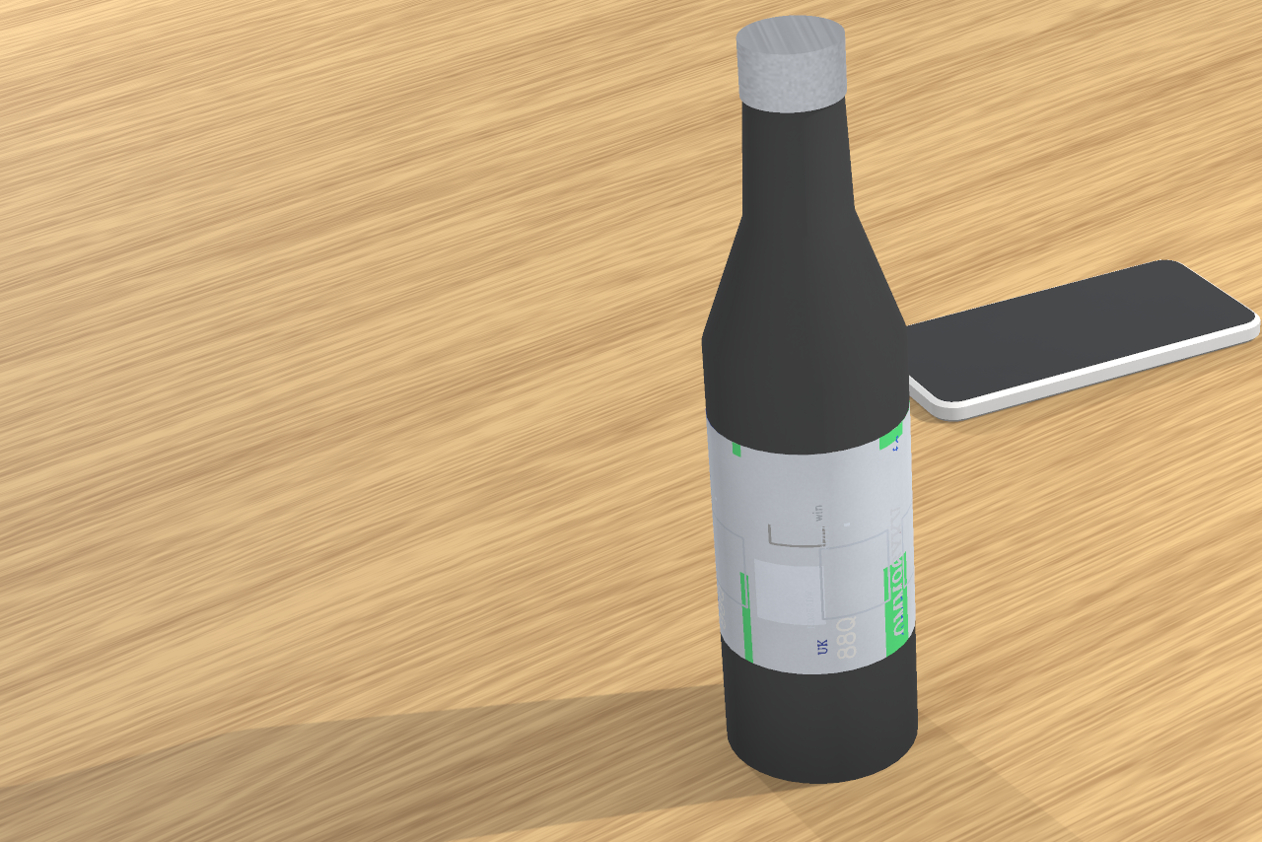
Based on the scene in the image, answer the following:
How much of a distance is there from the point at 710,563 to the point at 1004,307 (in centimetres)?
20.7

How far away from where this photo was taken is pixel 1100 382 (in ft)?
3.549

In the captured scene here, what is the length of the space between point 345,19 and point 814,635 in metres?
0.735

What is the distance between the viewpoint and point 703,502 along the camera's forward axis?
1.024 metres

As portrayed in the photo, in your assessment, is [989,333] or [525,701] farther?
[989,333]

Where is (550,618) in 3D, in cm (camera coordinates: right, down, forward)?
(-2.7, 6.7, 96.2)

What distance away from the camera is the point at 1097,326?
3.628ft

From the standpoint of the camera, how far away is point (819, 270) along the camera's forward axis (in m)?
0.799

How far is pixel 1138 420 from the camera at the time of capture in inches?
41.53

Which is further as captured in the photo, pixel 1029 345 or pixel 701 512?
pixel 1029 345

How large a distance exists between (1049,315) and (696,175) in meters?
0.225

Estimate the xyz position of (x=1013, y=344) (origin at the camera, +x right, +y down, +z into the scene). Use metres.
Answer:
(0.147, -0.029, 1.098)

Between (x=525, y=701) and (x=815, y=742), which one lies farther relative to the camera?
(x=525, y=701)

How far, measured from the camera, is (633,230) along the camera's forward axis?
4.052ft

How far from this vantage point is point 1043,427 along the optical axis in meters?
1.055

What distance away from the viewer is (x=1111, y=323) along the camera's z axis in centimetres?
110.7

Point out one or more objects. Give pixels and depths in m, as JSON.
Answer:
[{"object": "bottle", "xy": [808, 437], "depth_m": 0.811}]

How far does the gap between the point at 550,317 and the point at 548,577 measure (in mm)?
203
